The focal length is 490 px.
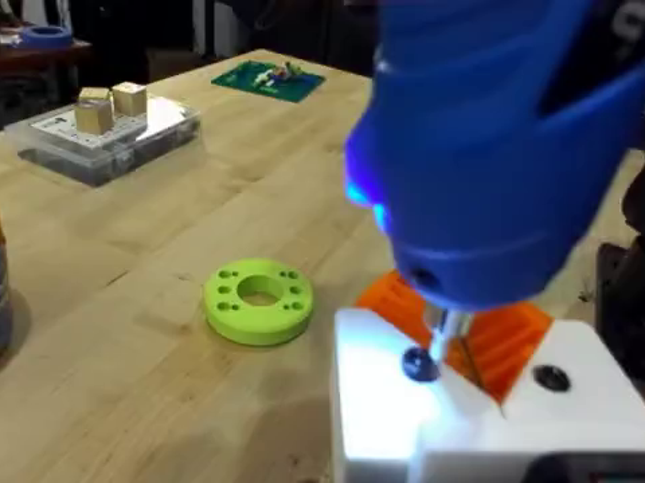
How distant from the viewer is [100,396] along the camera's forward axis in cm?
32.9

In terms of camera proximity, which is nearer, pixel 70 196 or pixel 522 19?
pixel 522 19

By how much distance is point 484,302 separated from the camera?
0.097 metres

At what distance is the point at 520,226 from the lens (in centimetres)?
8.1

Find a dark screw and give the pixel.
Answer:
[418, 362]

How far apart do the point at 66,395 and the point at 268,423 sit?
138 mm

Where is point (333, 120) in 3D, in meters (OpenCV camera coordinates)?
(0.019, -0.202, 0.815)

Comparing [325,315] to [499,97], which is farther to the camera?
[325,315]

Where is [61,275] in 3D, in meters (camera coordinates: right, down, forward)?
(-0.227, 0.030, 0.421)

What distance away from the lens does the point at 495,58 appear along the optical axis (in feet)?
0.223

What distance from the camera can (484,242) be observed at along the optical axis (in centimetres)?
8.3

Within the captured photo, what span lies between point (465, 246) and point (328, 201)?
0.504m

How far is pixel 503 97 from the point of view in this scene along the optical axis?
69 mm

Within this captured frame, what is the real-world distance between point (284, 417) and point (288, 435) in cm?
1.3

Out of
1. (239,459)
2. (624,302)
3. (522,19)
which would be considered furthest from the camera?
(624,302)

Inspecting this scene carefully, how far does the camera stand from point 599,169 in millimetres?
77

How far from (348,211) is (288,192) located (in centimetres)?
7.8

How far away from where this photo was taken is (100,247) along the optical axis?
1.510 ft
